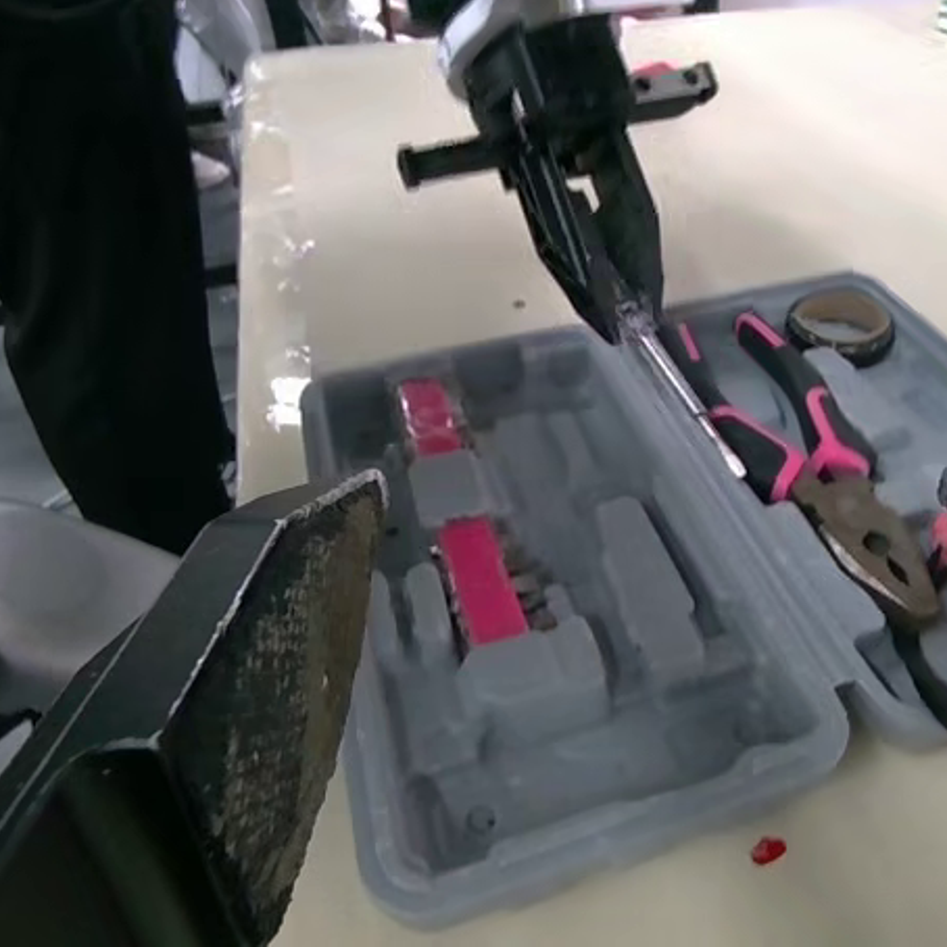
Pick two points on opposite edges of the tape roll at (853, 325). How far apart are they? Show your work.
Actual size ≈ 4.1 cm
Opposite edges: (795, 304), (891, 339)
Size in pixels = √((891 − 795)² + (339 − 304)²) = 102 px
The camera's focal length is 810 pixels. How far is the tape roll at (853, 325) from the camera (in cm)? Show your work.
Distance = focal length × actual size / size in pixels = 810 × 4.1 / 102 = 32.6 cm
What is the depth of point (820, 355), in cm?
31.3
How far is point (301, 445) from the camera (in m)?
0.301
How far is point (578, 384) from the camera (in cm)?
31.9
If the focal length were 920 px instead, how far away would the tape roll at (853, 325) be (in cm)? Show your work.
Distance = focal length × actual size / size in pixels = 920 × 4.1 / 102 = 37.0 cm
